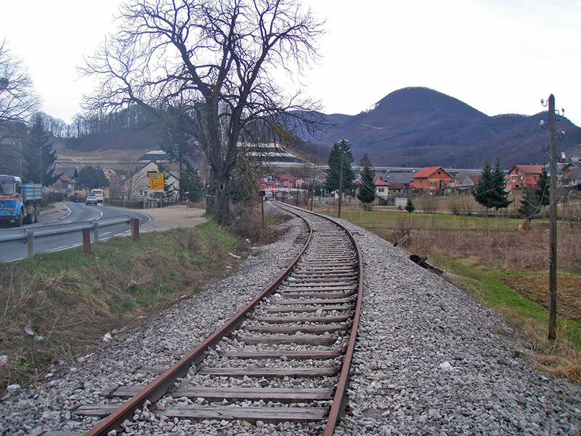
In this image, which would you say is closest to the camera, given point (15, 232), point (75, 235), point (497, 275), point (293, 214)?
point (15, 232)

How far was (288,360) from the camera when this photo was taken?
5.66 metres

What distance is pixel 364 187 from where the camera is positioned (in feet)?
234

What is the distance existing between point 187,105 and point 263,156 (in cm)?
522

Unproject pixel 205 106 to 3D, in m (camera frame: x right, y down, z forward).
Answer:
(-4.06, -5.35, 22.06)

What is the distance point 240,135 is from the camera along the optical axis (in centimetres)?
2423

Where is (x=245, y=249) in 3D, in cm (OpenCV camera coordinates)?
(-191, 135, 1961)

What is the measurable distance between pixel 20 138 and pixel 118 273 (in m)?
35.1

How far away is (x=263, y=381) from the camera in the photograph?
16.2 ft

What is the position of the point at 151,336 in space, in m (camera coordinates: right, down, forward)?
(-2.10, 1.78, 6.93)

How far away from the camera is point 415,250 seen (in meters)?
23.5

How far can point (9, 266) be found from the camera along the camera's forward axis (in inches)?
326

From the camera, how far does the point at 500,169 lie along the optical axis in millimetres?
60344

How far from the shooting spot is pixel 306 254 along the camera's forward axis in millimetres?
15516

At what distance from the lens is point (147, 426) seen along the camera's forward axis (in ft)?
13.3

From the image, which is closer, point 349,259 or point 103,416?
point 103,416

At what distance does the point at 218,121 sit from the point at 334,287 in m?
15.9

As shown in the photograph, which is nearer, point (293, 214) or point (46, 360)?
point (46, 360)

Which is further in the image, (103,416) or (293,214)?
(293,214)

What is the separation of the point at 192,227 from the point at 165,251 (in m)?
6.33

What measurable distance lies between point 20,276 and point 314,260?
27.3 feet

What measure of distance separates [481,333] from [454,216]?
1809 inches

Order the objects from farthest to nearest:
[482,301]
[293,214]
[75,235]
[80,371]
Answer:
1. [293,214]
2. [75,235]
3. [482,301]
4. [80,371]
